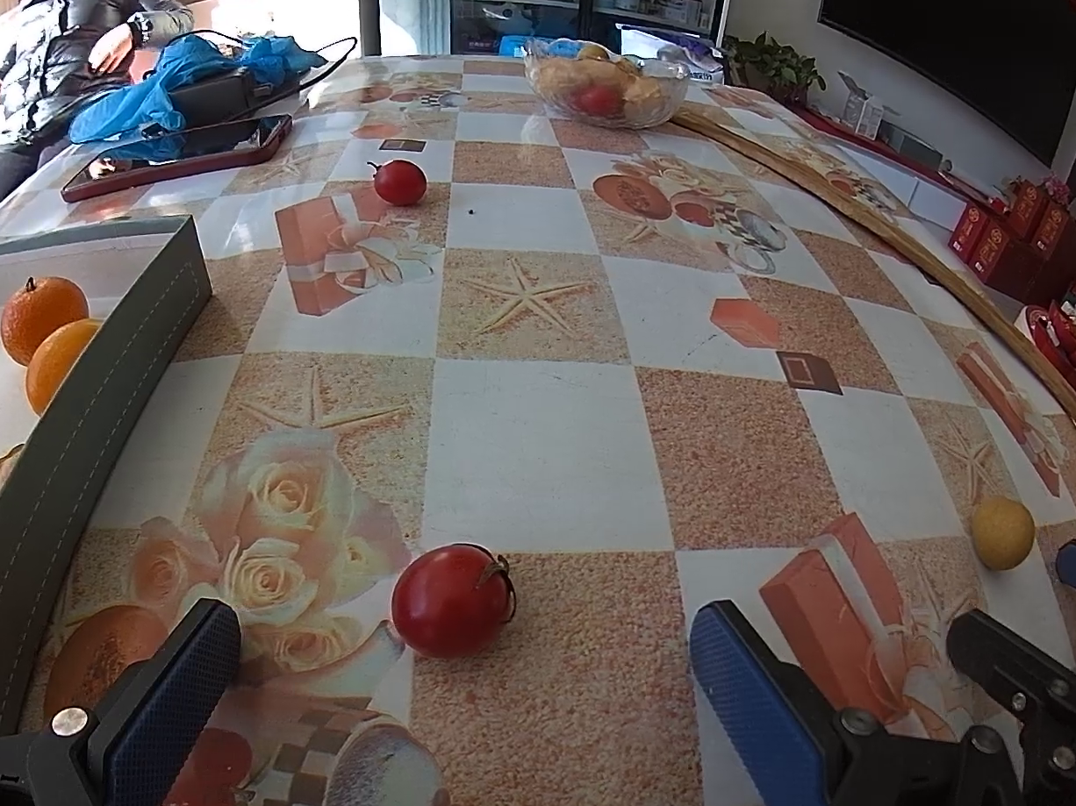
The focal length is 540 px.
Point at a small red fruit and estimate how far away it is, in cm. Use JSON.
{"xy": [450, 604], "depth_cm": 10.0}
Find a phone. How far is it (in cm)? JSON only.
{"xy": [240, 141], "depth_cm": 28.3}
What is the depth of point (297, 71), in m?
0.36
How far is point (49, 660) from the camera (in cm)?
10.1
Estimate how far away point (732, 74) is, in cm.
148.3
